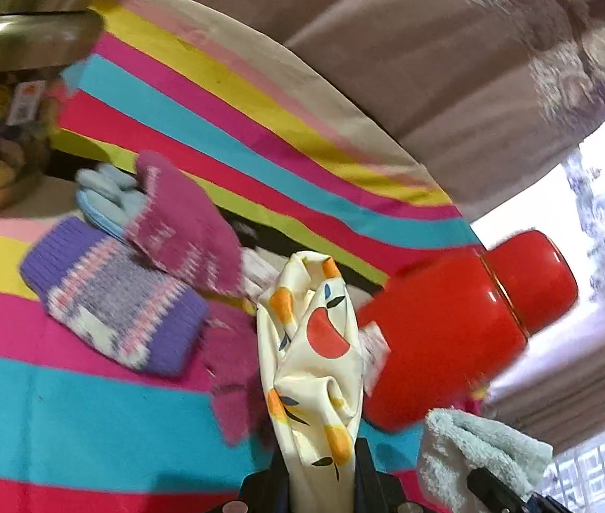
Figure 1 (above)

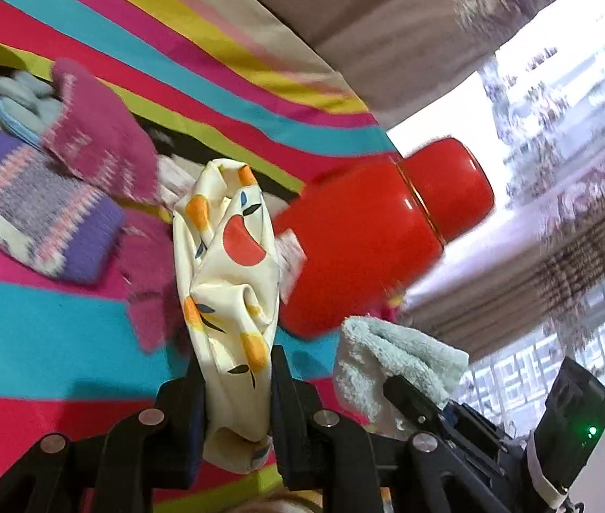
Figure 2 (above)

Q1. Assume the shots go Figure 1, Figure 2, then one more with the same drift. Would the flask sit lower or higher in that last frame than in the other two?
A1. higher

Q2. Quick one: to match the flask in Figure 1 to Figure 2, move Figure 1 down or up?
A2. up

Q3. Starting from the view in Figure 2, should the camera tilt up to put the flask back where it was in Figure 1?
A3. yes

